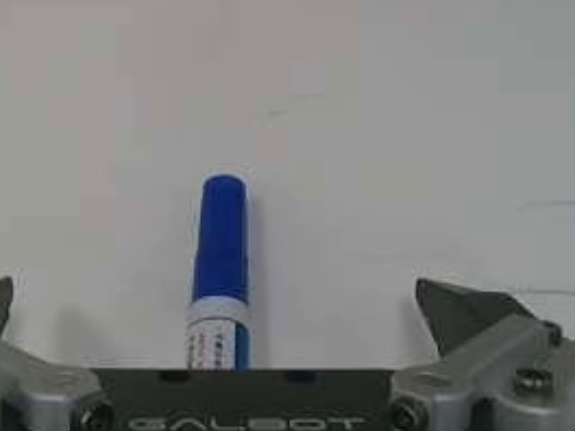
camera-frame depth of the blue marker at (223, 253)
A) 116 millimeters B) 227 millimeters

B

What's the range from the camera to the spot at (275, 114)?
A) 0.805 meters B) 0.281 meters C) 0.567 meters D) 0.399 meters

B

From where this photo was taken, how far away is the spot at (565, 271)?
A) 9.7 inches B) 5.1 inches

A

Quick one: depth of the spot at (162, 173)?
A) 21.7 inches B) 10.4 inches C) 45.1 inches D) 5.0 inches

B

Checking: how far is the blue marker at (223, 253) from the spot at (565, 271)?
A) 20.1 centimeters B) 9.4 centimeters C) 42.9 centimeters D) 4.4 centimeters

B

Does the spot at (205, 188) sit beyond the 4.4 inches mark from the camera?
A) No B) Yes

B

